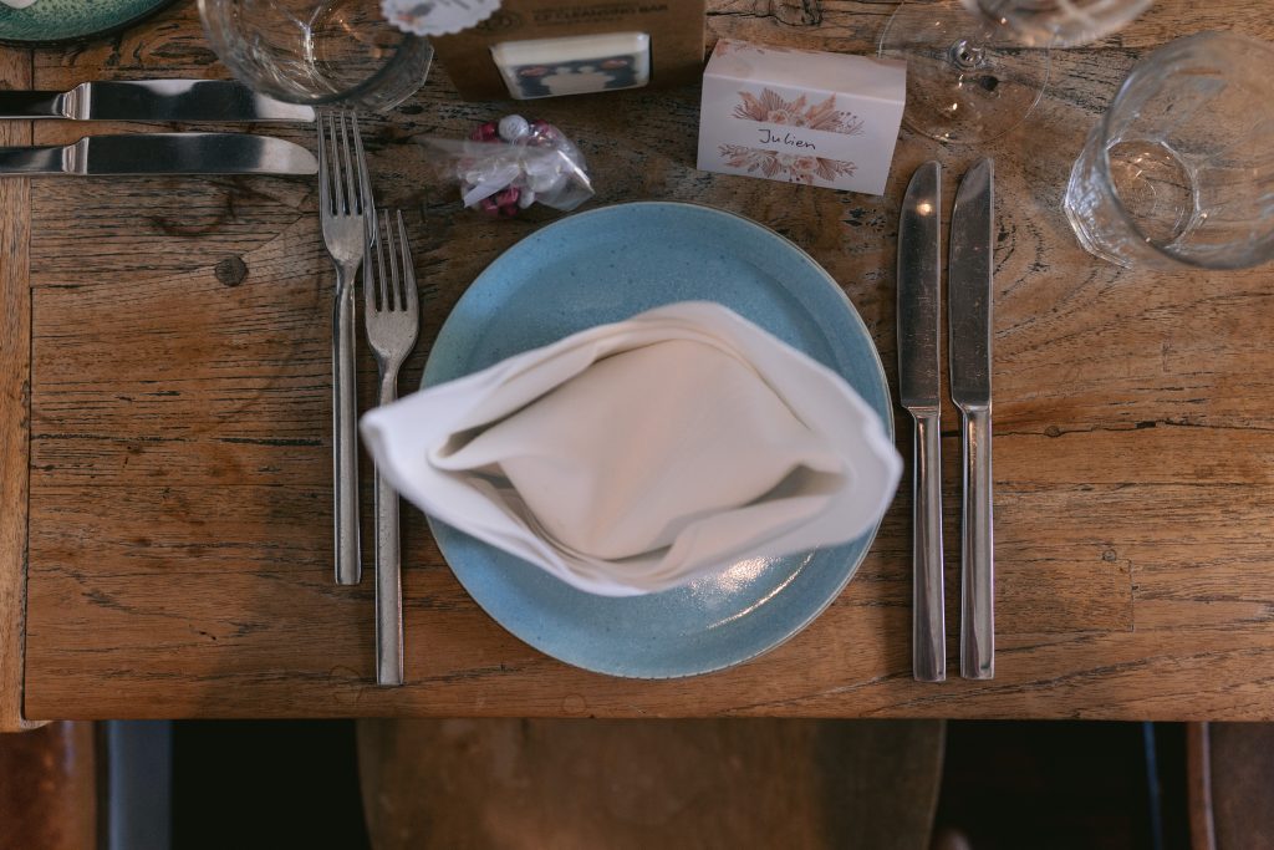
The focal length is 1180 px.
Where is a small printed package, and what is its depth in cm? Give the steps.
Location: (800, 116)
Opposite edges: (703, 106), (900, 123)
Apparent span = sqrt((900 - 703)^2 + (123 - 106)^2) = 198 px
True span ≈ 8.4 cm
Distance = focal length * true span / apparent span = 1180 * 8.4 / 198 = 50.1 cm
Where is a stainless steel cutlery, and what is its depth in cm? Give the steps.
Location: (973, 408)
Opposite edges: (973, 167), (977, 676)
Apparent span = sqrt((977 - 973)^2 + (676 - 167)^2) = 509 px
True span ≈ 22.9 cm
Distance = focal length * true span / apparent span = 1180 * 22.9 / 509 = 53.1 cm
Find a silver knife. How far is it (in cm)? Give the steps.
Location: (921, 407)
Opposite edges: (921, 166), (929, 678)
Apparent span = sqrt((929 - 921)^2 + (678 - 166)^2) = 512 px
True span ≈ 23.0 cm
Distance = focal length * true span / apparent span = 1180 * 23.0 / 512 = 53.0 cm
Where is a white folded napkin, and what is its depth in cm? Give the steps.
Location: (645, 452)
Opposite edges: (373, 456), (893, 452)
Apparent span = sqrt((893 - 373)^2 + (456 - 452)^2) = 520 px
True span ≈ 20.4 cm
Distance = focal length * true span / apparent span = 1180 * 20.4 / 520 = 46.3 cm
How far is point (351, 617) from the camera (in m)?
0.545
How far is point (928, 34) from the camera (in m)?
0.554
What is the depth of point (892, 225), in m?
0.543
